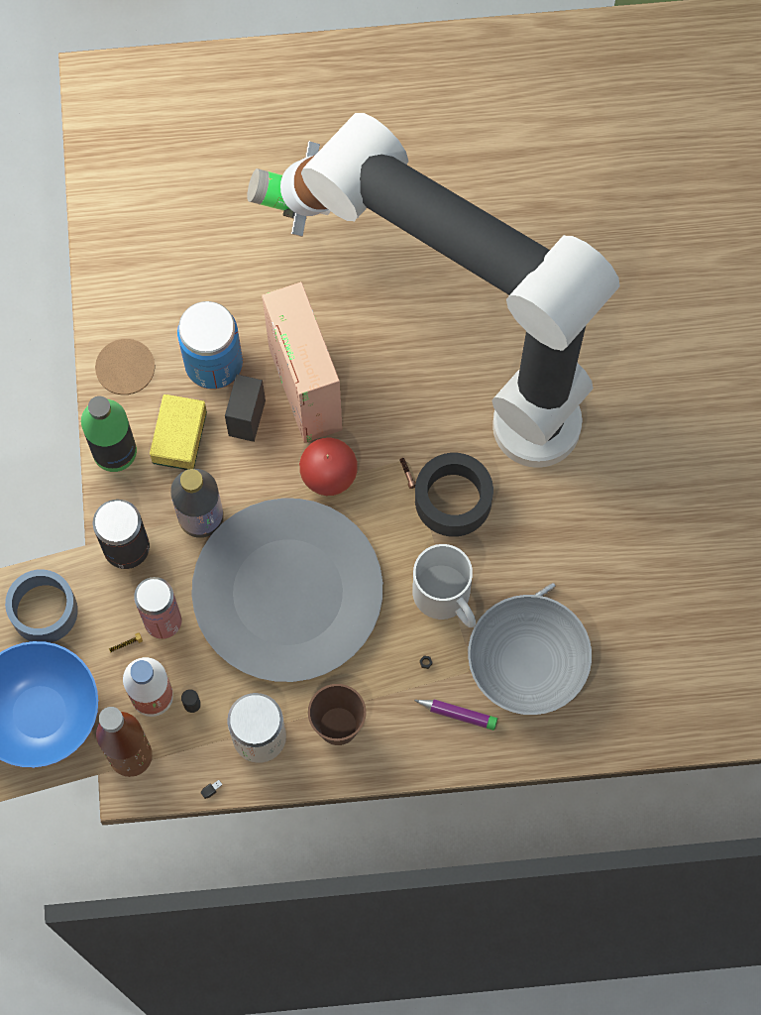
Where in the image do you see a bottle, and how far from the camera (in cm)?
(108, 434), 303.8 cm

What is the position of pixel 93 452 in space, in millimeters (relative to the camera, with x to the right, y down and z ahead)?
(-403, -77, 3112)

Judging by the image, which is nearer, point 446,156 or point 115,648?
point 115,648

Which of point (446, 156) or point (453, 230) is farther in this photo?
point (446, 156)

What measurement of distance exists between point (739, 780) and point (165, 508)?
3.935 ft

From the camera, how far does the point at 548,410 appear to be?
3.013 metres

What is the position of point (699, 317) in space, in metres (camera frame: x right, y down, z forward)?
(0.466, -0.278, 3.237)

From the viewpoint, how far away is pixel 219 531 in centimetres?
311.6

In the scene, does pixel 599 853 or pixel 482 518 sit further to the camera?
pixel 482 518

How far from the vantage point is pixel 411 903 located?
258.7 cm

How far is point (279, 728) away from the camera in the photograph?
2.938m

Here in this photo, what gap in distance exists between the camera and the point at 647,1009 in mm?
3649

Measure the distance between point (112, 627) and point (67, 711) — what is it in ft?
0.435

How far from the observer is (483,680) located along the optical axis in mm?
3041

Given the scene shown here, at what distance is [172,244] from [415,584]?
66.2 centimetres

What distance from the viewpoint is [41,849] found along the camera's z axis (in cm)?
373.4

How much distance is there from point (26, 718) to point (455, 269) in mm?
903

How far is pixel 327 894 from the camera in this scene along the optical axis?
247.1 cm
